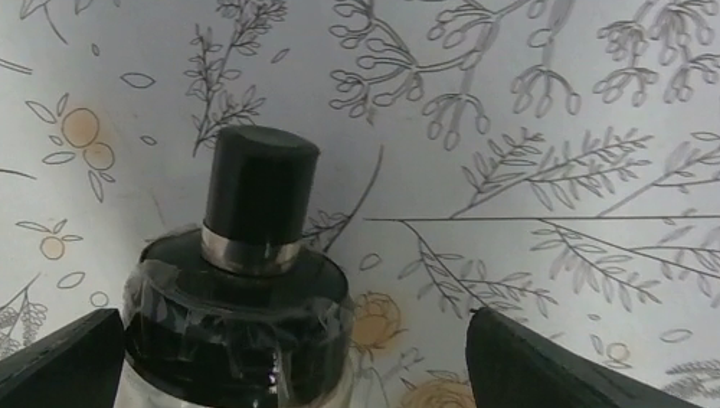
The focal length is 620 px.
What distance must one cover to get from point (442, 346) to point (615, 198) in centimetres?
6.6

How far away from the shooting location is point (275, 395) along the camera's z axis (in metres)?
0.128

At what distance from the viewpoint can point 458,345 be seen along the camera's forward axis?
195 mm

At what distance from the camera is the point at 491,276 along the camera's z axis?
18.8cm

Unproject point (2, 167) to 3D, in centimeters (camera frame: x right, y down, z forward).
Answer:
(-11.3, -1.2, 18.7)

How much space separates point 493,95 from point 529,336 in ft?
0.254

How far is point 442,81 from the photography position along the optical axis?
173mm

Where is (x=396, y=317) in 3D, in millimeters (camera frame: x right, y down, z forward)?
(11, 35, 194)

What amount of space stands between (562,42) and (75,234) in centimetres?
15.4

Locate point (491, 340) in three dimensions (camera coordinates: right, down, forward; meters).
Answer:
(0.027, 0.028, 0.130)

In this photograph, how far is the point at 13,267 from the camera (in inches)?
7.75

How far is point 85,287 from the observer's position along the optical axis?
0.647 feet

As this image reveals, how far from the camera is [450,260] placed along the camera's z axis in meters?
0.187

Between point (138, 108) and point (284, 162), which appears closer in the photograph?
point (284, 162)

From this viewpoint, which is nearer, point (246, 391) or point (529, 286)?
point (246, 391)

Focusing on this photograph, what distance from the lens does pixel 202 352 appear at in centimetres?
12.3

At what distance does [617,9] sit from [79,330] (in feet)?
0.487

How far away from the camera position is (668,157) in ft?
0.577

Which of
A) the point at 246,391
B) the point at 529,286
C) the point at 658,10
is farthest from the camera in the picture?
the point at 529,286

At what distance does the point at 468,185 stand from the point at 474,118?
0.019 metres

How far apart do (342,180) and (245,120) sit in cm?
3.3

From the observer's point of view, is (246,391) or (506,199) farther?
(506,199)

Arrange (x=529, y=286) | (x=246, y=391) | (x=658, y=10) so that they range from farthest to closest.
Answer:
(x=529, y=286) > (x=658, y=10) > (x=246, y=391)
